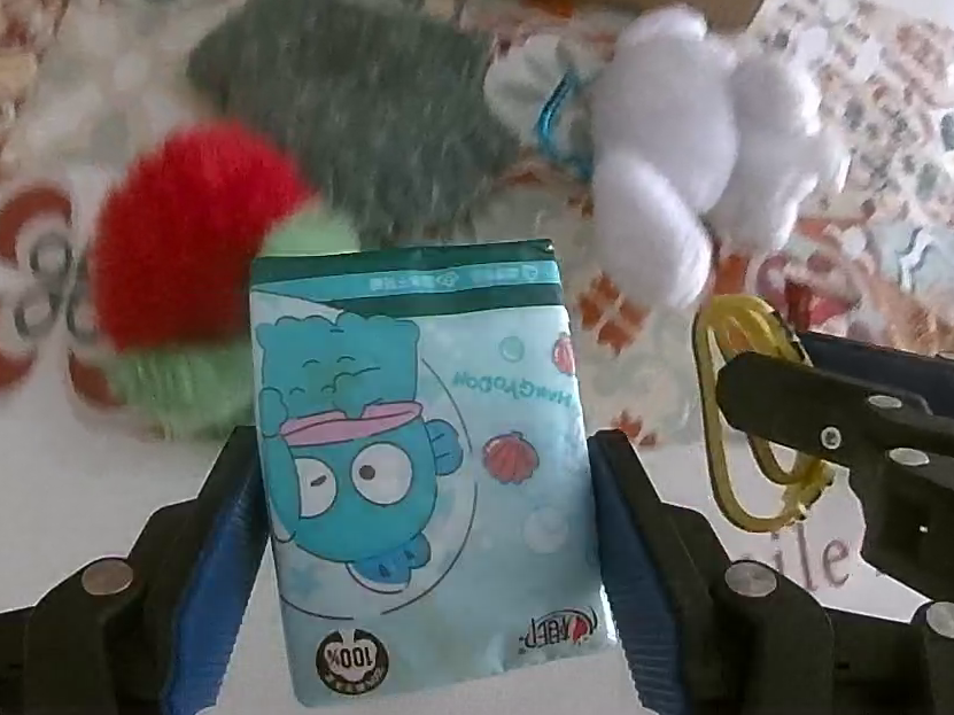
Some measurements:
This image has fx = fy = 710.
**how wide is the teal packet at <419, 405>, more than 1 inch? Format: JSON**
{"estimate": true}

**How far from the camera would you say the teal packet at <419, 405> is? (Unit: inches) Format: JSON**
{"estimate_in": 4.2}

